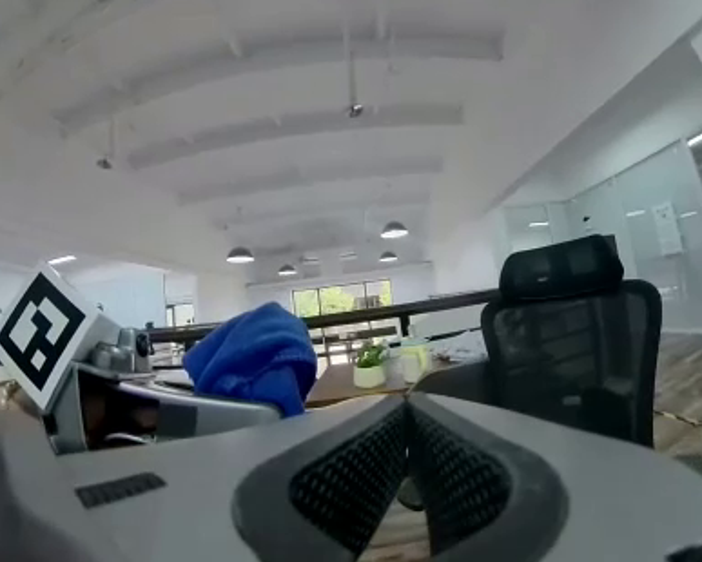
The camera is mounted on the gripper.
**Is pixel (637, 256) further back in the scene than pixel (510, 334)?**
yes

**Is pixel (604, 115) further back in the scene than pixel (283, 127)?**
no

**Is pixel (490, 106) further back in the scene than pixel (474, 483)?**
yes

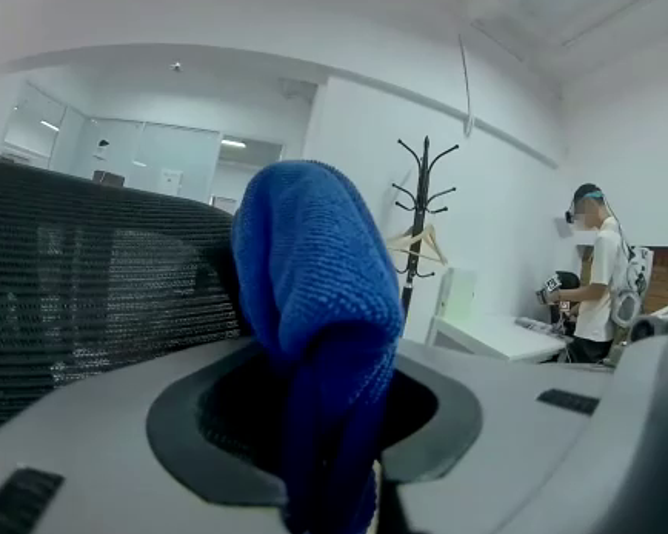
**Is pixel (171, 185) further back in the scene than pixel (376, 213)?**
yes

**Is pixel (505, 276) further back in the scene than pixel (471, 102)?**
yes

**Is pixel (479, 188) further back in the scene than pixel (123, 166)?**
no

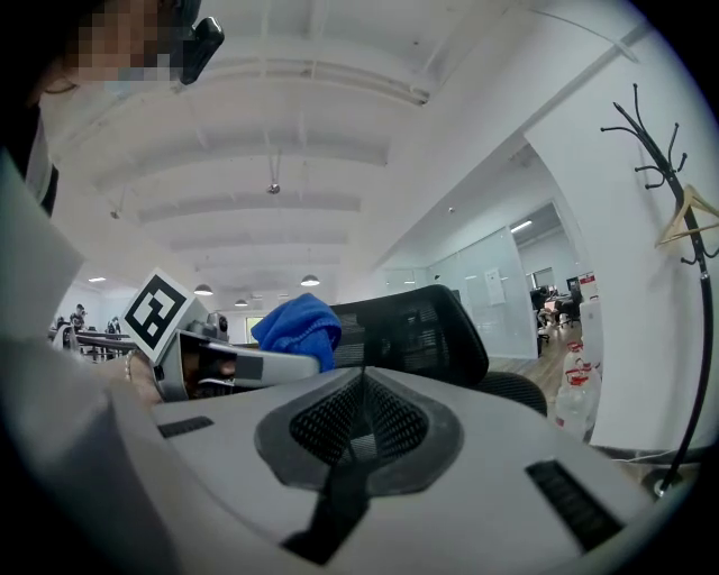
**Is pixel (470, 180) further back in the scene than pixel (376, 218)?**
no

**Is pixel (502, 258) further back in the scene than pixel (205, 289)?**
no

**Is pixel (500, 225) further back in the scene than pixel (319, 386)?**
yes

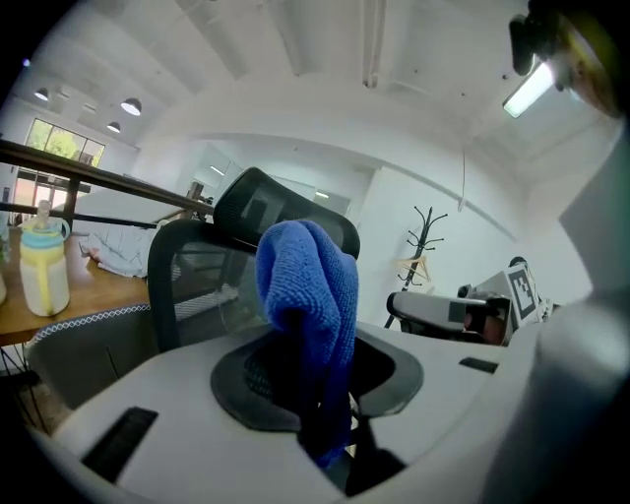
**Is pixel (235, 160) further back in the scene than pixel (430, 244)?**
yes

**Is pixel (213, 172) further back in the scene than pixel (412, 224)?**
yes

